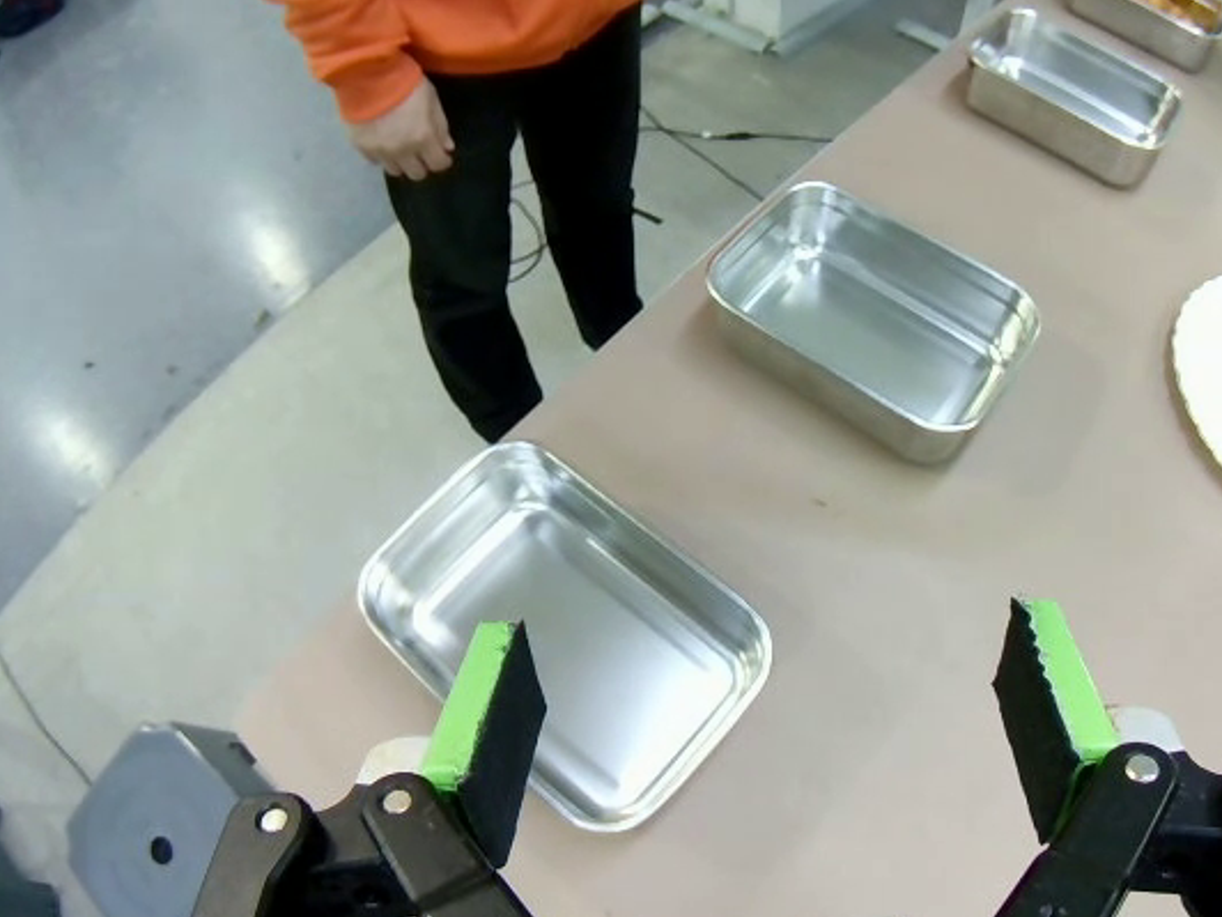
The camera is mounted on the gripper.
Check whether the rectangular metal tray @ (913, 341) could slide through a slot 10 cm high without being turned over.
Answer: yes
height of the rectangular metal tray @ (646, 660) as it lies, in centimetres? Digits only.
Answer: 4.7
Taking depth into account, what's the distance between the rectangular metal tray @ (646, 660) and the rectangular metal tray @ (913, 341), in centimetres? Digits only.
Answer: 26.5
